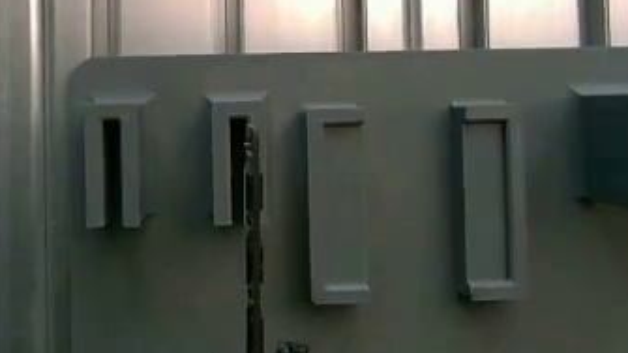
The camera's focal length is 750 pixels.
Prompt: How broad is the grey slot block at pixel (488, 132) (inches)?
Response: 0.8 inches

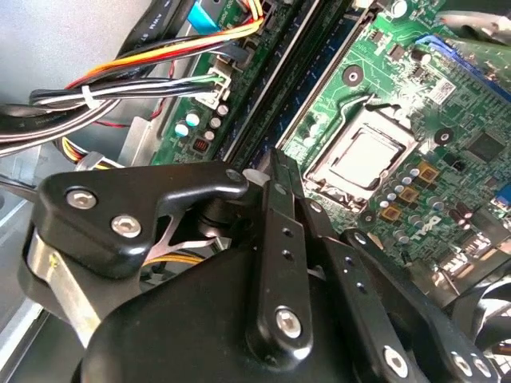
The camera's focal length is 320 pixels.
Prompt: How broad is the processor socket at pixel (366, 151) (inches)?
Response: 2.6 inches

